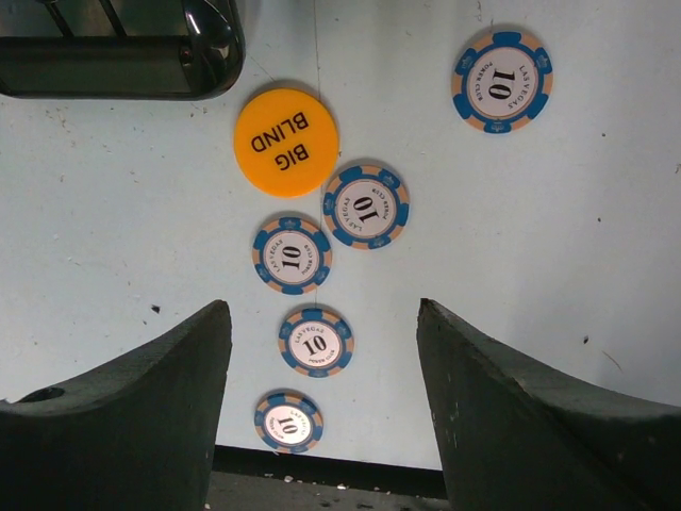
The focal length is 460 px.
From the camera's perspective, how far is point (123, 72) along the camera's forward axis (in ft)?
0.614

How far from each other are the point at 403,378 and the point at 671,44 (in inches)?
7.34

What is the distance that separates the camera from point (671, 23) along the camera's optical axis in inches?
7.05

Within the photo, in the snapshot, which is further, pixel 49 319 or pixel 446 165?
pixel 49 319

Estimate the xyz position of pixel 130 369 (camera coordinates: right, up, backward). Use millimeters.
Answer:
(-41, -22, -87)

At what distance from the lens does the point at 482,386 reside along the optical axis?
9.0 centimetres

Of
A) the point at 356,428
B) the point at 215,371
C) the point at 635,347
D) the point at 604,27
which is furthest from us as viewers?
the point at 356,428

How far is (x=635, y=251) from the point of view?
0.684ft

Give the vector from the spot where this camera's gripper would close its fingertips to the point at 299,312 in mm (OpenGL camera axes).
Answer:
(-16, -12, -88)

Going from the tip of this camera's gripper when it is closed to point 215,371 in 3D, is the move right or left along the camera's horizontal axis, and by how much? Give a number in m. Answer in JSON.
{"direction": "left", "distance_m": 0.029}

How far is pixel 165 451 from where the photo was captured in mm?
87

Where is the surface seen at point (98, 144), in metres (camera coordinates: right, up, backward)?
(-0.120, 0.055, -0.222)

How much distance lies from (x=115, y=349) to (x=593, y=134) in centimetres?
26.7

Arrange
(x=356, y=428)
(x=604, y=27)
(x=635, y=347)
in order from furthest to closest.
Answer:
1. (x=356, y=428)
2. (x=635, y=347)
3. (x=604, y=27)

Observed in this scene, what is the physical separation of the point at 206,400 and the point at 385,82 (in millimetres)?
148

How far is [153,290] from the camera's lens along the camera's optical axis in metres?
0.244

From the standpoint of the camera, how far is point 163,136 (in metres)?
0.217

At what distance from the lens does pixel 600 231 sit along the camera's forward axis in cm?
20.7

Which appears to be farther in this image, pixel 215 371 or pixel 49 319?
pixel 49 319

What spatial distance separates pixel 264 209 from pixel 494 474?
0.165 meters

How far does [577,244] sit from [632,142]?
48 mm

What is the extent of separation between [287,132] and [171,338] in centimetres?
12.6

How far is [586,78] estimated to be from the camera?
0.618 ft

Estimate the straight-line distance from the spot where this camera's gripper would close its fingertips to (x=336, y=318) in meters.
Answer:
0.088

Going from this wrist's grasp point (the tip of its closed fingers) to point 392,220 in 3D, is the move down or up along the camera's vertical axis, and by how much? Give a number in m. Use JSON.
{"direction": "up", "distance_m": 0.034}

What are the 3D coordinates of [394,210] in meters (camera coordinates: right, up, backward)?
(0.025, 0.021, -0.214)
